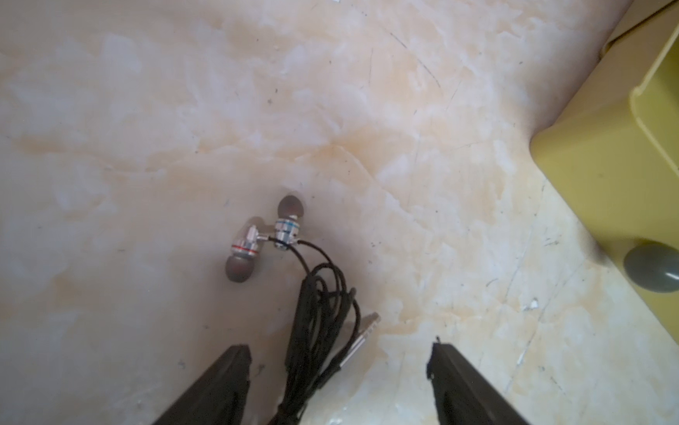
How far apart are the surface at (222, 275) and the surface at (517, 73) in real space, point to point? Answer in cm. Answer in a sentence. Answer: From the surface at (222, 275) to the surface at (517, 73) it is 24.7 cm.
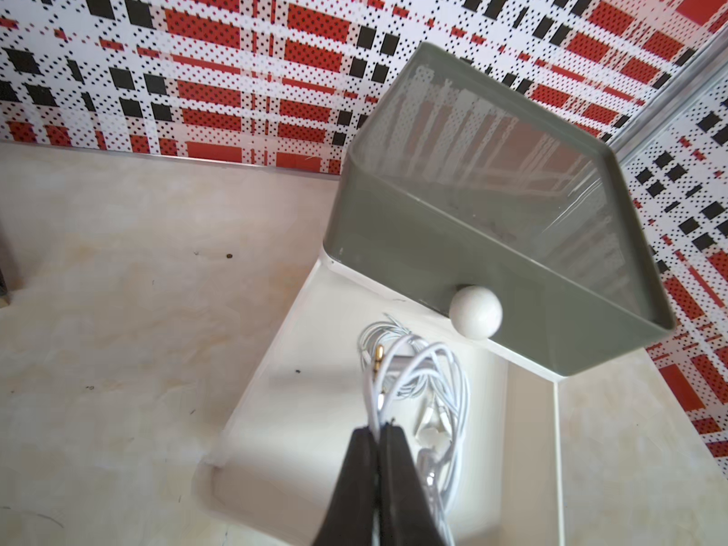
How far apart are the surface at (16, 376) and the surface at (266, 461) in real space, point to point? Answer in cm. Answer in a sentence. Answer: From the surface at (16, 376) to the surface at (266, 461) it is 21.2 cm.
